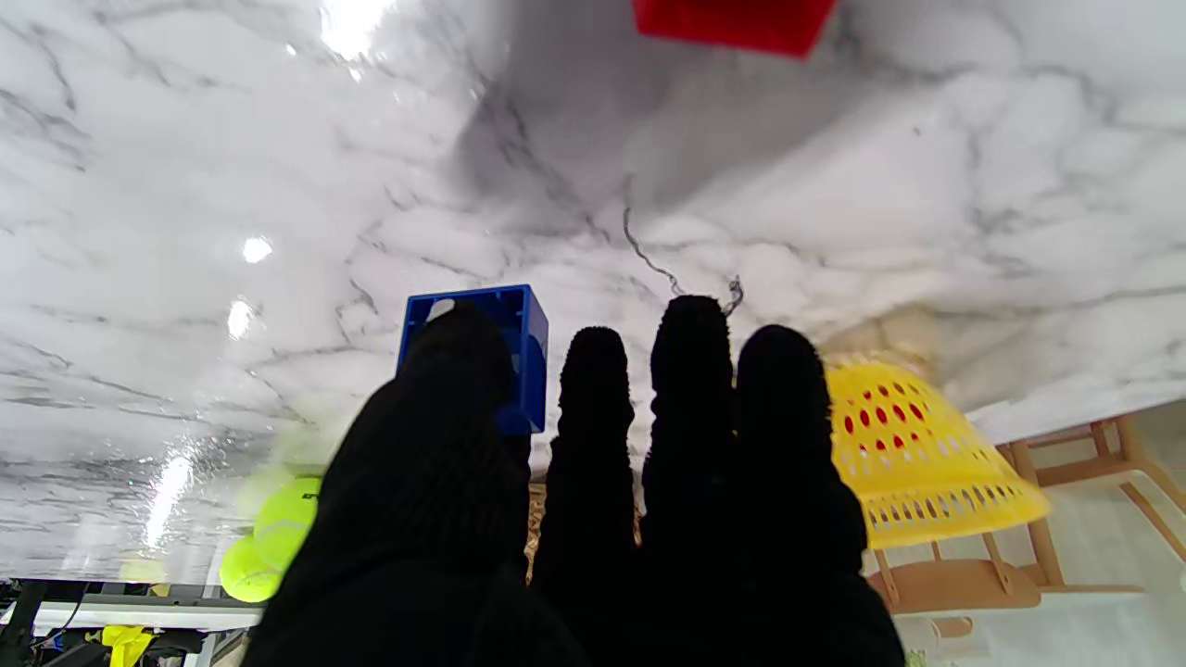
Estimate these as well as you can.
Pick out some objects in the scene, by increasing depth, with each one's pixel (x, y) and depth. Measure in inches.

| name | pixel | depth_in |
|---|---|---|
| yellow plastic basket | [918, 470] | 7.5 |
| tennis ball | [283, 523] | 12.9 |
| tennis ball | [244, 575] | 18.6 |
| wooden chair | [1120, 458] | 22.5 |

